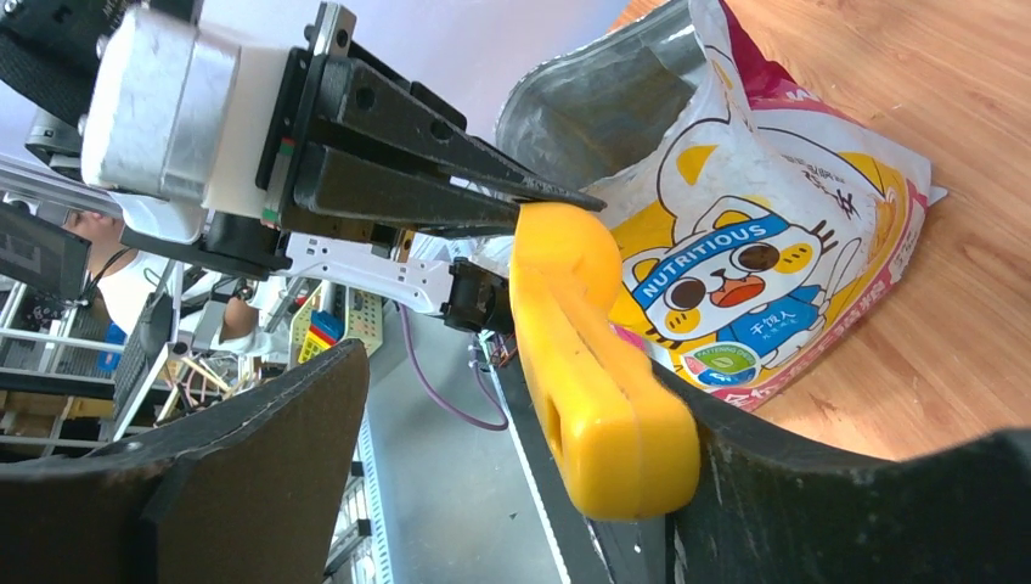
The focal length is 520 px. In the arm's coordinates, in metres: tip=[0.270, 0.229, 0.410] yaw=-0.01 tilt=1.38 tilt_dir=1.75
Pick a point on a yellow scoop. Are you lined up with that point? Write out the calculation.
Yellow scoop: at (620, 432)
Going straight down, the gripper lands at: (868, 459)
Gap right in the image ≈ 0.057 m, ignoring height (the point only appears left of the landing spot because of the viewpoint)
Gap up in the image ≈ -0.031 m, ignoring height (the point only appears above the landing spot because of the viewpoint)
Image right, in the arm's axes = (cos(yaw), sin(yaw)) = (cos(-0.01), sin(-0.01)) = (1.000, -0.010)
Image up, in the arm's axes = (-sin(yaw), cos(yaw)) = (0.010, 1.000)
Move = gap right × image right + gap up × image up = 0.057 × (1.000, -0.010) + (-0.031) × (0.010, 1.000) = (0.057, -0.032) m
Goal = tip + move = (0.270, 0.229) + (0.057, -0.032) = (0.327, 0.197) m
Distance to move = √(0.057² + (-0.032)²) = 0.065 m
Lined up (within 0.02 m)? 0.065 ≥ 0.02, so no
